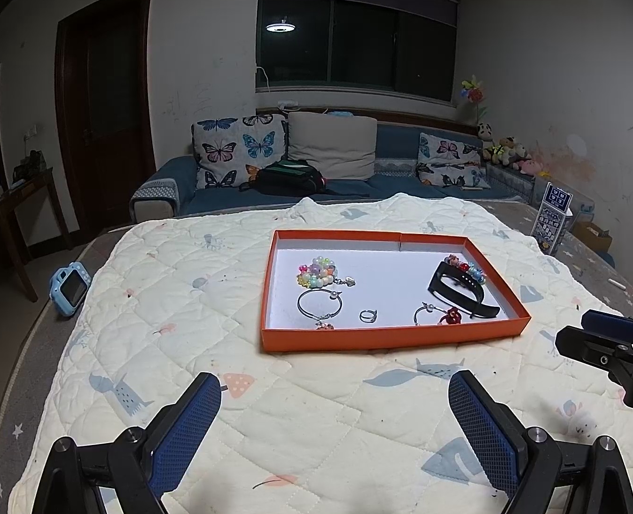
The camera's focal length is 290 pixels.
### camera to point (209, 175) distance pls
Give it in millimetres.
1689 mm.

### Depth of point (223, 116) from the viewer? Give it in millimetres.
1820 mm.

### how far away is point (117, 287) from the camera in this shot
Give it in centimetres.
34.2 cm.

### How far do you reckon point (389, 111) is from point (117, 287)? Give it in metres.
2.763 m.

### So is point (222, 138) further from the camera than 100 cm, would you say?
Yes.

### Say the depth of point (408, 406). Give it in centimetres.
20.8 cm.

